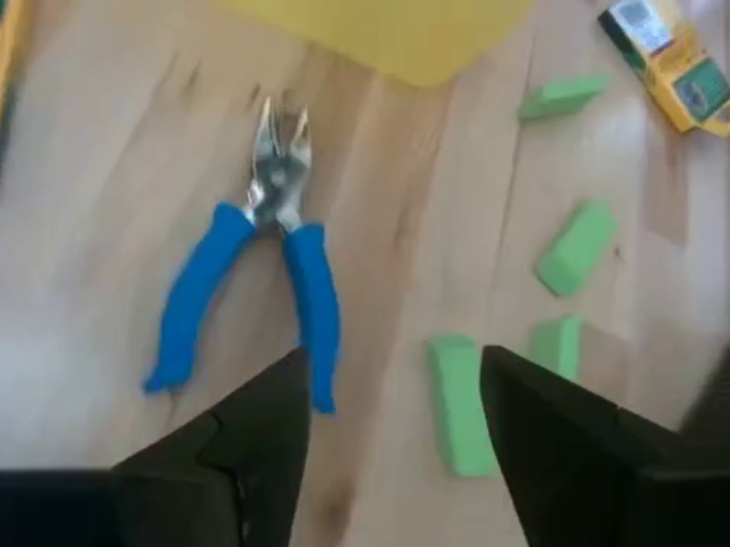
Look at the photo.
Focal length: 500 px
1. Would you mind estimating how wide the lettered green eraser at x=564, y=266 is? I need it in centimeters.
2.4
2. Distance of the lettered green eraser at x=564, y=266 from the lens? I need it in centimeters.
25.1
